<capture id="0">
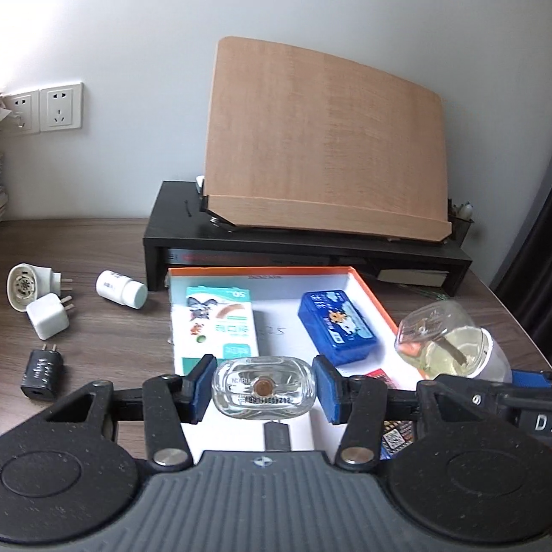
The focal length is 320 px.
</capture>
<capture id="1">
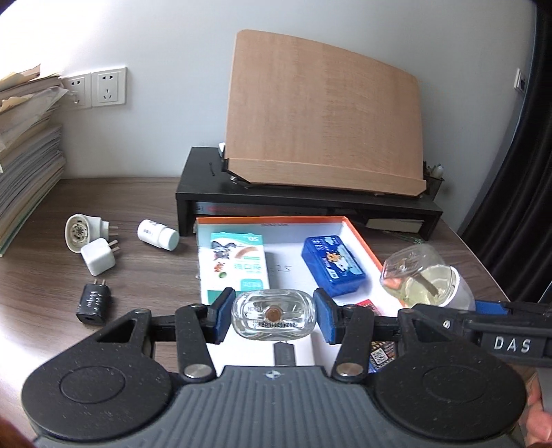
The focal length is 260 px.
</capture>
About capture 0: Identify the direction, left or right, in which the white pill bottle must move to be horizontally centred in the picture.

right

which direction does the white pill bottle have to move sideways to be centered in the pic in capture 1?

right

